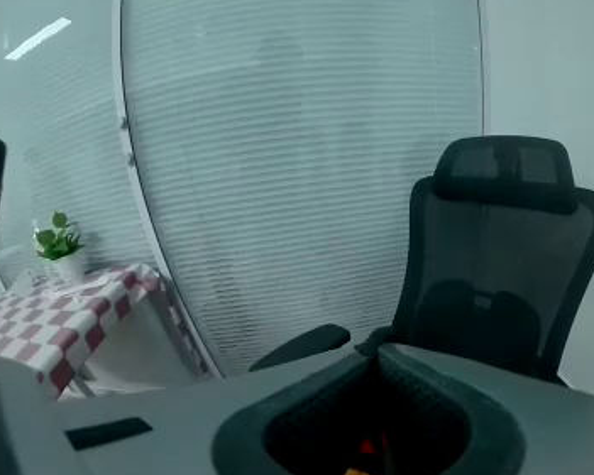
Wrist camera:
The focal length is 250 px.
Tell me the distance from the camera to the chair at (503, 247).
Answer:
roughly 47.0 centimetres
Estimate, in the real 3D scene, the distance from the chair at (503, 247) to pixel (478, 26).
Answer:
roughly 70.2 centimetres
Give the depth of pixel (251, 185) relative to the camera.
Answer:
roughly 75.9 centimetres
From the camera, how far is pixel (478, 26)?
Answer:
roughly 50.1 centimetres
